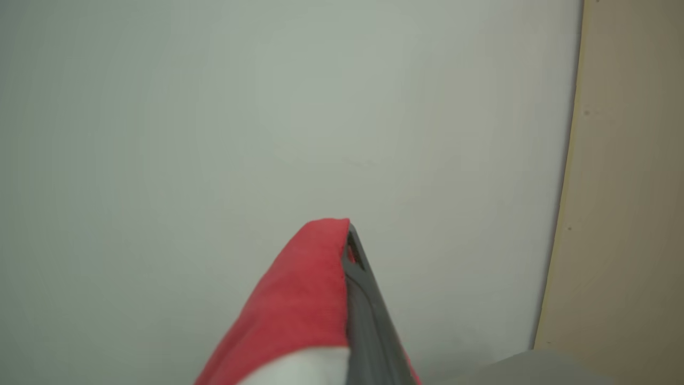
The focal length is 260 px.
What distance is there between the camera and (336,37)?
58.8 centimetres

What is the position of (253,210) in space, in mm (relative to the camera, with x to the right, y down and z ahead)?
(-193, -7, 568)

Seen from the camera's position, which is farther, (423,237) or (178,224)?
(423,237)

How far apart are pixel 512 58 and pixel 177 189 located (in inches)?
34.03

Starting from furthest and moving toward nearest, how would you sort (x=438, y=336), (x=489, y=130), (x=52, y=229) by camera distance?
(x=438, y=336) → (x=489, y=130) → (x=52, y=229)

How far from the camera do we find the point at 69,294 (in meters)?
0.462

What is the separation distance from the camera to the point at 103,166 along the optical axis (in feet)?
1.519

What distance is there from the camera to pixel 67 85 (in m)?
0.428

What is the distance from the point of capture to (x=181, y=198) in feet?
1.692

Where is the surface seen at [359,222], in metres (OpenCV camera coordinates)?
(0.045, 0.022, 0.650)

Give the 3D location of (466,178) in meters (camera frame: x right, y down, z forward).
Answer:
(0.328, -0.092, 0.680)

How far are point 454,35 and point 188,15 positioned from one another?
588 mm

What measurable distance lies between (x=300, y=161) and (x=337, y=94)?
0.180 m

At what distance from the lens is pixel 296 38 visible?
21.93 inches

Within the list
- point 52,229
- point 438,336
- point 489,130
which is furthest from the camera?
point 438,336

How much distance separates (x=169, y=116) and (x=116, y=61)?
0.124m

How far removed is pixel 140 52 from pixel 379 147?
0.521m

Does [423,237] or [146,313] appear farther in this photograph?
[423,237]

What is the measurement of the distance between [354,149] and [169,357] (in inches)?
24.19

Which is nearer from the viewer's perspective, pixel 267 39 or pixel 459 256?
pixel 267 39

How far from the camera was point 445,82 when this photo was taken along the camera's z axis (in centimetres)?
62.9

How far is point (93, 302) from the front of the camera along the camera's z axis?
0.478m

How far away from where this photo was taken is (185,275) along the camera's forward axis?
533 mm
